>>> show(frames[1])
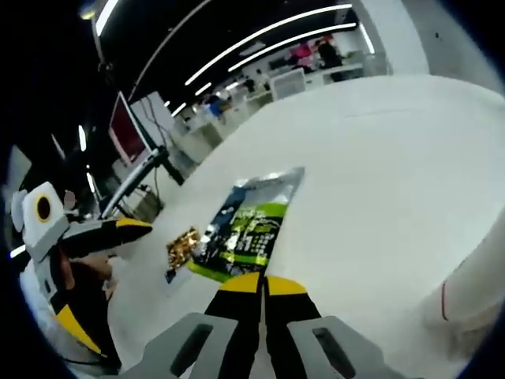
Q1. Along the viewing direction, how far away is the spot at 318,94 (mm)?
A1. 562

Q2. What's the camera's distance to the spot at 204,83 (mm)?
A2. 3636

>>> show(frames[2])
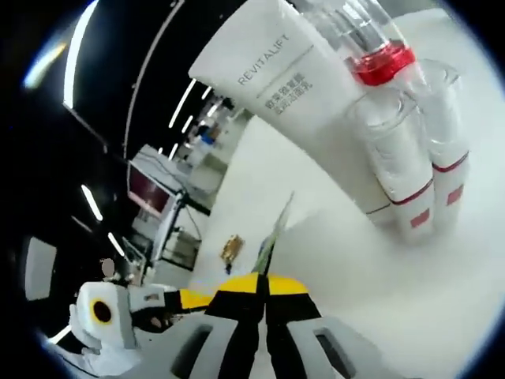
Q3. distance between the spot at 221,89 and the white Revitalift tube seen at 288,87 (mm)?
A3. 33

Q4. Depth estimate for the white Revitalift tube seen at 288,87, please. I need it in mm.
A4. 61

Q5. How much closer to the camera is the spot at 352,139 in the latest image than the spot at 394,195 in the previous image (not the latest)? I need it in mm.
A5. 50

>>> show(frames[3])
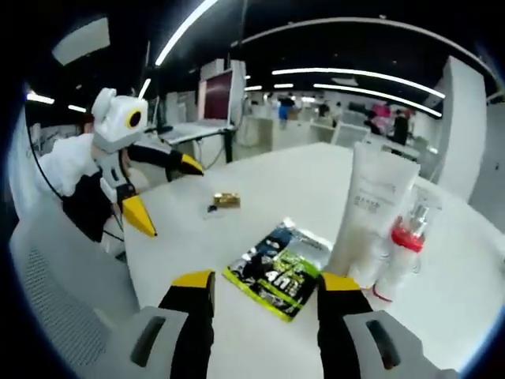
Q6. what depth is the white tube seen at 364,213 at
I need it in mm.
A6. 125

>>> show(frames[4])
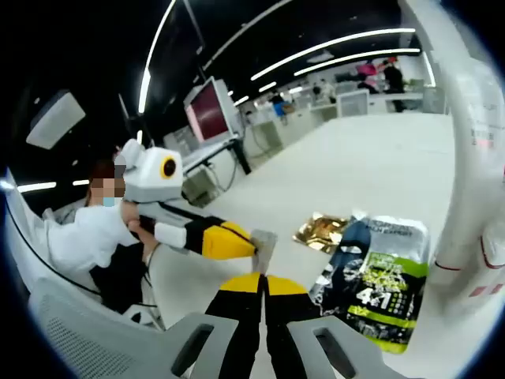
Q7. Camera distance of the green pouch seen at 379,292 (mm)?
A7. 108

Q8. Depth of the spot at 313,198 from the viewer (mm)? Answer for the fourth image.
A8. 295

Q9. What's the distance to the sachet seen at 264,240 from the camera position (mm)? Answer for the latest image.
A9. 146

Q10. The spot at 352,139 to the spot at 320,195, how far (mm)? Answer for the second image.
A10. 153

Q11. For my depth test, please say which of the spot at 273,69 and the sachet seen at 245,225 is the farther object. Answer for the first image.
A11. spot at 273,69

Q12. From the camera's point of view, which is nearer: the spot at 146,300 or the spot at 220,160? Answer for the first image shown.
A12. spot at 146,300

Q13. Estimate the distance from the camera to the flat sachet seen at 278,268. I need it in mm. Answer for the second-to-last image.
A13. 226

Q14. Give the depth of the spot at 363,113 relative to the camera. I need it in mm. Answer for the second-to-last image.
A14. 3277

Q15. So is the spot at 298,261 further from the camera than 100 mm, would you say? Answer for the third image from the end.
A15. Yes.

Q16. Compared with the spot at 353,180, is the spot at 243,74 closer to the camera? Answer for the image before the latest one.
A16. No.

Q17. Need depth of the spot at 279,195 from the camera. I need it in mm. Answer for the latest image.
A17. 355

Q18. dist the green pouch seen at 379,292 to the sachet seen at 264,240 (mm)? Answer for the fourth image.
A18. 125

